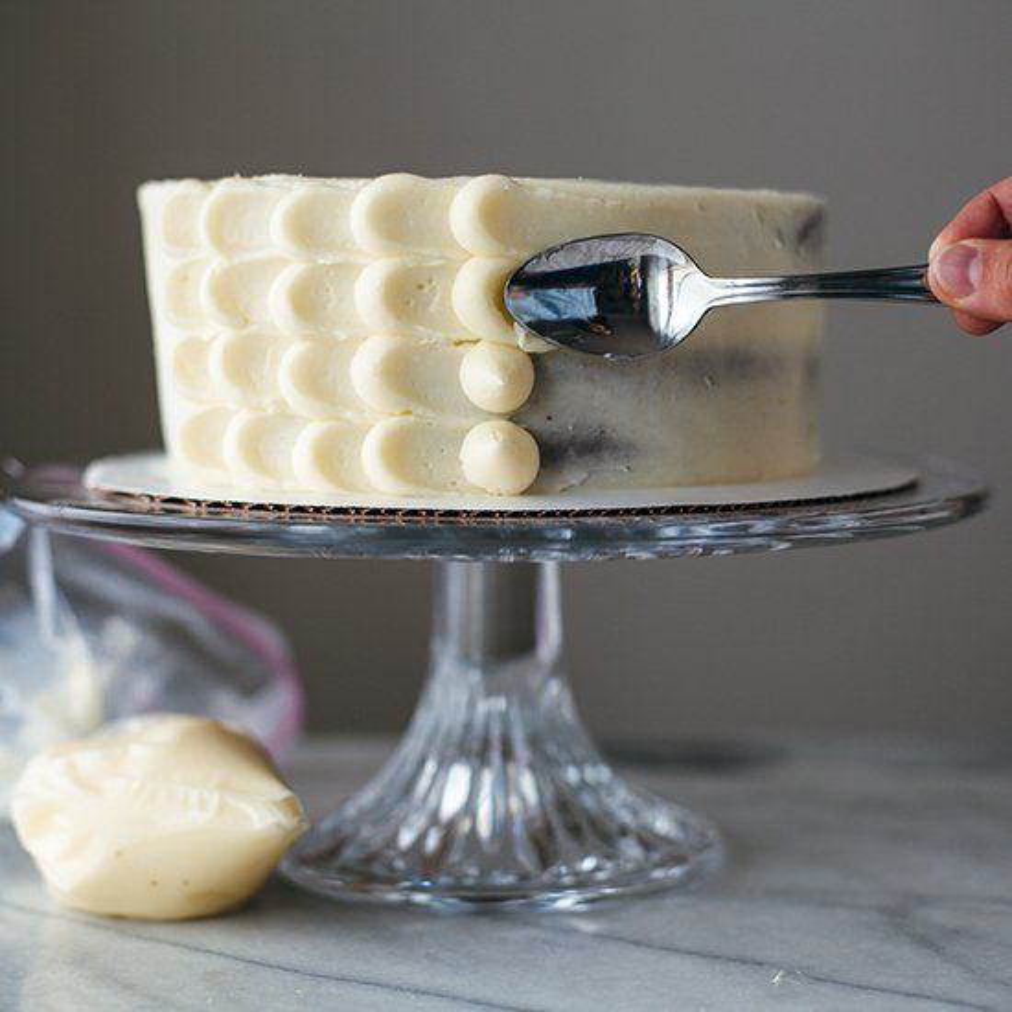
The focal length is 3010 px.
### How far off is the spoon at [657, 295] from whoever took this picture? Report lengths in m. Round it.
About 0.87 m.

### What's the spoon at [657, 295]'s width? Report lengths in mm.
About 33 mm.

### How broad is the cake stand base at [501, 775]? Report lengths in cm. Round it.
About 13 cm.

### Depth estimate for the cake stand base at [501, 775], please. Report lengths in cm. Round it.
About 98 cm.

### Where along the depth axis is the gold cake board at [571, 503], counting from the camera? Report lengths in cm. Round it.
About 86 cm.

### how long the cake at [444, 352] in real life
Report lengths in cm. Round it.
About 19 cm.

